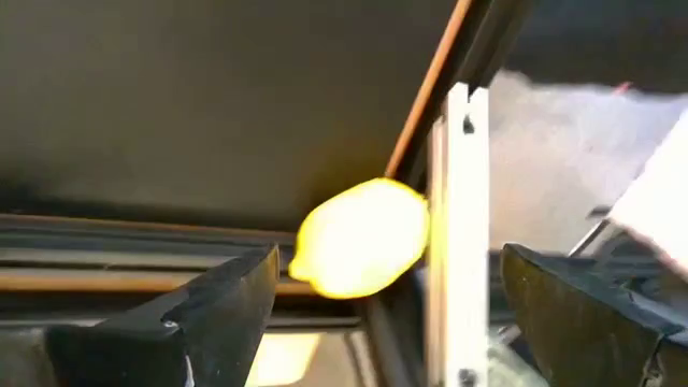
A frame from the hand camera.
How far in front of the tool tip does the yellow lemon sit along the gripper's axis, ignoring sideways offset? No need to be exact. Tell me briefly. Roughly 55 millimetres.
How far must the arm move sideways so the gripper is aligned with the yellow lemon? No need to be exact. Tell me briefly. Should be 3 millimetres left.
